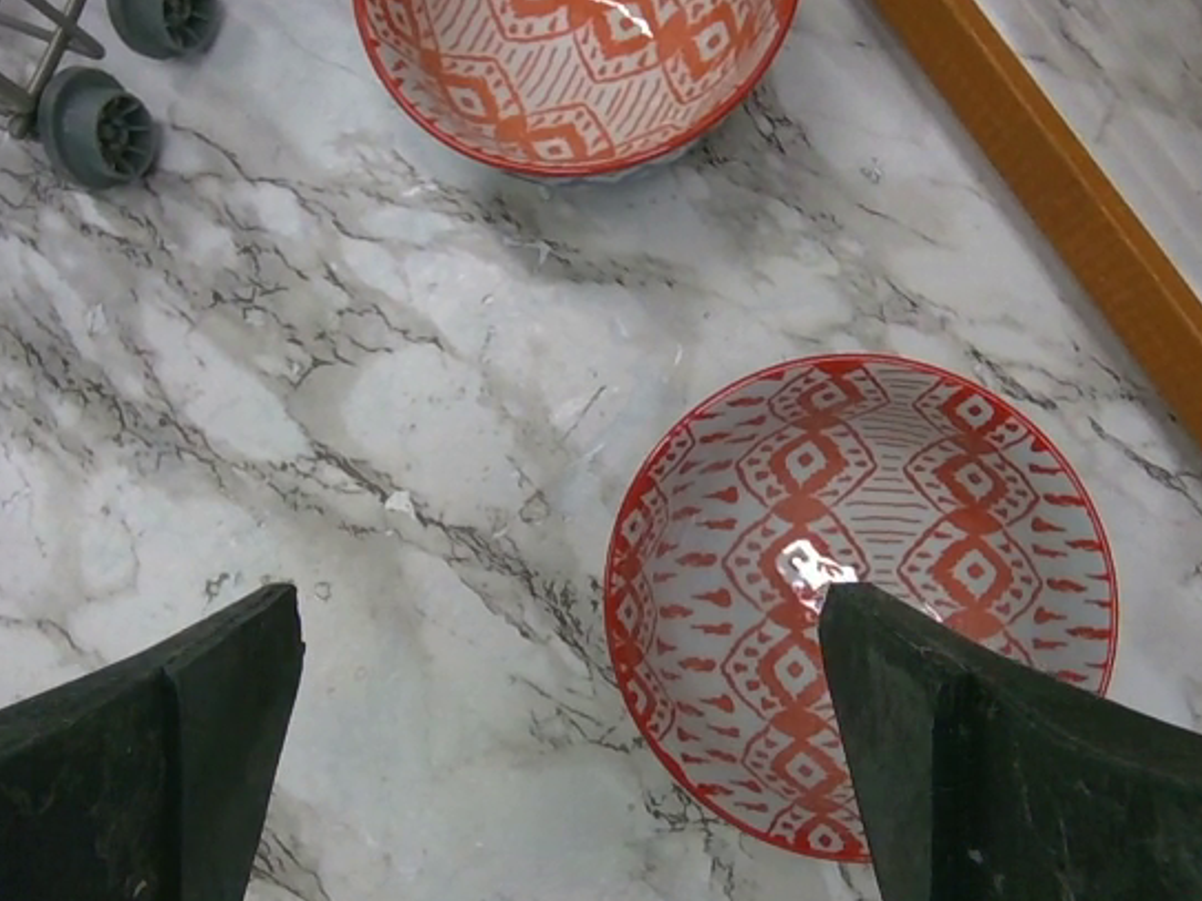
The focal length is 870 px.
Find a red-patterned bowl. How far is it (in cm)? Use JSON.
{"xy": [875, 459], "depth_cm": 24.1}
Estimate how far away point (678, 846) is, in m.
0.260
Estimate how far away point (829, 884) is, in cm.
25.5
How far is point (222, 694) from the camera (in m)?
0.116
